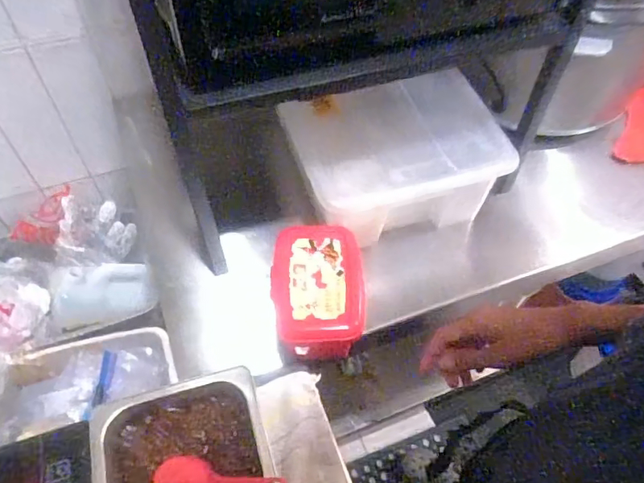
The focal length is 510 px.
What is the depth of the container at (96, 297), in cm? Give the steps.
Endpoints: (51, 308), (155, 293)
True span ≈ 21.2 cm
Apparent span = √((155 − 51)² + (308 − 293)²) = 105 px
Distance from the camera = focal length × true span / apparent span = 510 × 21.2 / 105 = 103.0 cm
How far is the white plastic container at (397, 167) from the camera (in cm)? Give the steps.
Endpoints: (304, 181), (504, 132)
True span ≈ 29.9 cm
Apparent span = √((504 − 304)² + (181 − 132)²) = 206 px
Distance from the camera = focal length × true span / apparent span = 510 × 29.9 / 206 = 74.0 cm
